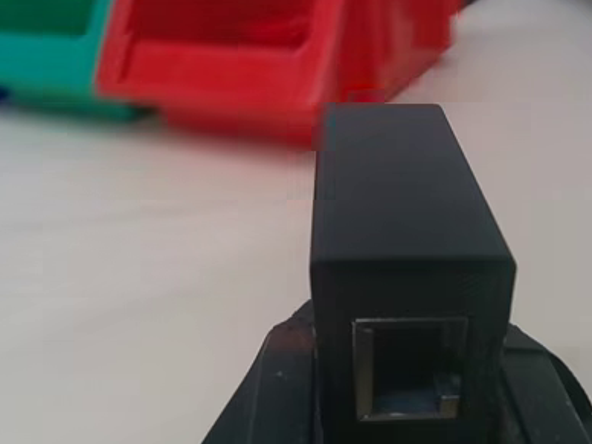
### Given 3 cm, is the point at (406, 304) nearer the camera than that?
Nope.

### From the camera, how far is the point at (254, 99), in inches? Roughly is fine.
10 in.

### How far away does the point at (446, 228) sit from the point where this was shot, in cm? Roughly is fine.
6 cm.

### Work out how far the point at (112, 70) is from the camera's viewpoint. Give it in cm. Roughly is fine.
28 cm.

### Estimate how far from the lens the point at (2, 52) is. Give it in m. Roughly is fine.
0.33 m.

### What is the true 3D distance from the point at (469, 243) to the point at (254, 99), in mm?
196 mm.

